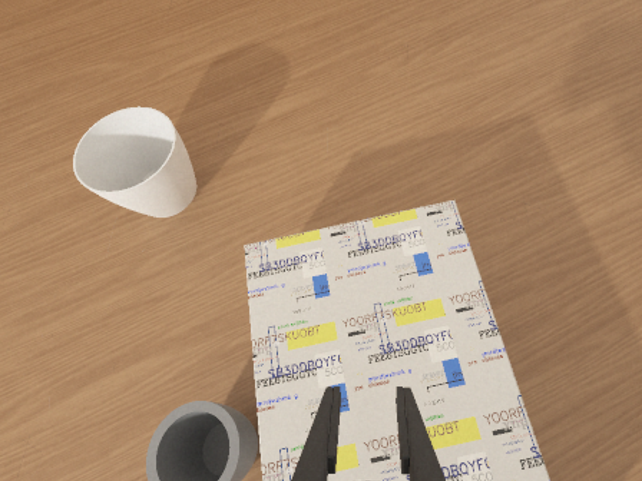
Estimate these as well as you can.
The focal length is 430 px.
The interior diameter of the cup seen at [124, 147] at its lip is 6.5 cm.
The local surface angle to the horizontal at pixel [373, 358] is 0°.
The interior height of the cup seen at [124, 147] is 5.5 cm.
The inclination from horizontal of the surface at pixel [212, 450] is 0°.
